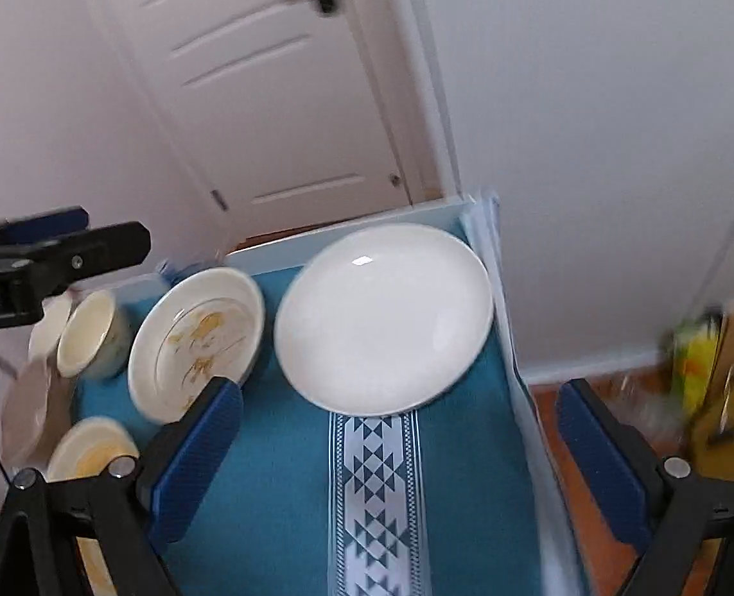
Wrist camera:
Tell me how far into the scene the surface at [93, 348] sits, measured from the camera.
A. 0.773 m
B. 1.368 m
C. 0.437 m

C. 0.437 m

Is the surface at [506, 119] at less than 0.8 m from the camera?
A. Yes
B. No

A. Yes

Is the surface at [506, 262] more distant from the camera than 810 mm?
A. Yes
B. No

B. No

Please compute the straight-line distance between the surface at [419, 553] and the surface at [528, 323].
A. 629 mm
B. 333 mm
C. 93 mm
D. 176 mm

A. 629 mm

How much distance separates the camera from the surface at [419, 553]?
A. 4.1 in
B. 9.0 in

B. 9.0 in

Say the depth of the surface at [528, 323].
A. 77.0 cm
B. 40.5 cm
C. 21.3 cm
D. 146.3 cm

A. 77.0 cm

